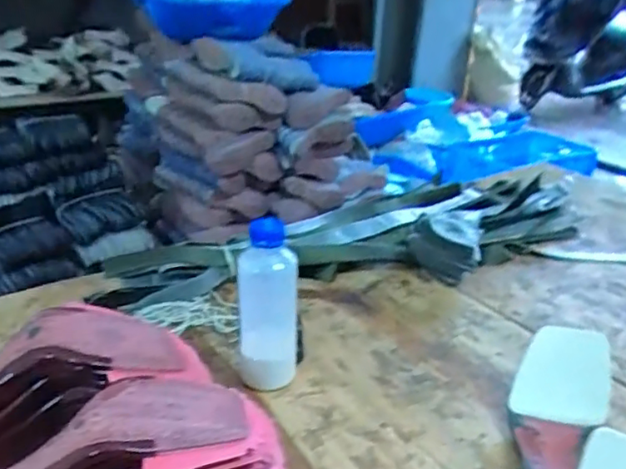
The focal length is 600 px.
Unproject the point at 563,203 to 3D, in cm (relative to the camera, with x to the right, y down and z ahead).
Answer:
(46.6, -5.8, 111.8)

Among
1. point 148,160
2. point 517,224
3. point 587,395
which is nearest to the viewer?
point 587,395

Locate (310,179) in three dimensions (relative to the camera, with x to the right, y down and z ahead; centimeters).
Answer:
(-1.1, -20.6, 223.9)

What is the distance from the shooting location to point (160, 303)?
2.378 ft

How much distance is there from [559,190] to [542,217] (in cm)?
12.9

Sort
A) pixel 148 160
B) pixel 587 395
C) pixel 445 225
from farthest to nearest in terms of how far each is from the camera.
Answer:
pixel 148 160 > pixel 445 225 > pixel 587 395

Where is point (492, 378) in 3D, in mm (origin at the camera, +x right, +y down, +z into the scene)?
(194, 156, 651)

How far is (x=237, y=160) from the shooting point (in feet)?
6.143

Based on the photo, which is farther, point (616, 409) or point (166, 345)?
point (616, 409)

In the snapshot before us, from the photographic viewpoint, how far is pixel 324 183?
224.5 cm

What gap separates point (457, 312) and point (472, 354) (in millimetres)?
90

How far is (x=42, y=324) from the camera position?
50.0cm

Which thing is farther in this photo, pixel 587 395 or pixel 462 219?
pixel 462 219

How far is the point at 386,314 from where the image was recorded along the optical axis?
0.762 m

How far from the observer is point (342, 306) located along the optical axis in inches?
30.28

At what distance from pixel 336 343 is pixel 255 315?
0.395ft

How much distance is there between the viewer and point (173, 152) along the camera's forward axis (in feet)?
6.856

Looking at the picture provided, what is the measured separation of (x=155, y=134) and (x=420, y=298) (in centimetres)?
160.2

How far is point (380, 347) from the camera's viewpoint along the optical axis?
69.3 centimetres

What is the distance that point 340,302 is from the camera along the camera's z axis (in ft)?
2.561

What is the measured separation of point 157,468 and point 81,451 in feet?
0.162

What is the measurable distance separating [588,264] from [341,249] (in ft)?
1.303

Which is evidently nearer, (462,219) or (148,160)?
(462,219)
